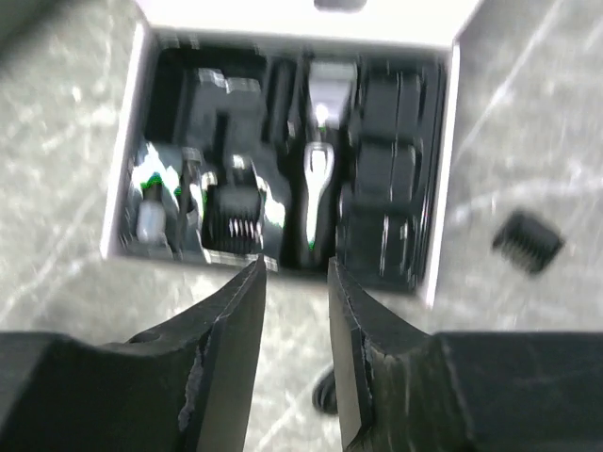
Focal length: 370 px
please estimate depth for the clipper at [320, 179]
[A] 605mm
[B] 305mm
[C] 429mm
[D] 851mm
[B] 305mm
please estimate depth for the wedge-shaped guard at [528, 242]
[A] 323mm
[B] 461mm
[A] 323mm
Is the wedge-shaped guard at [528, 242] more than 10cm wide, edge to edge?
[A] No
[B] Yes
[A] No
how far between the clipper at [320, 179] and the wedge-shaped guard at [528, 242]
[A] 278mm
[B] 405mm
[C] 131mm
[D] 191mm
[D] 191mm
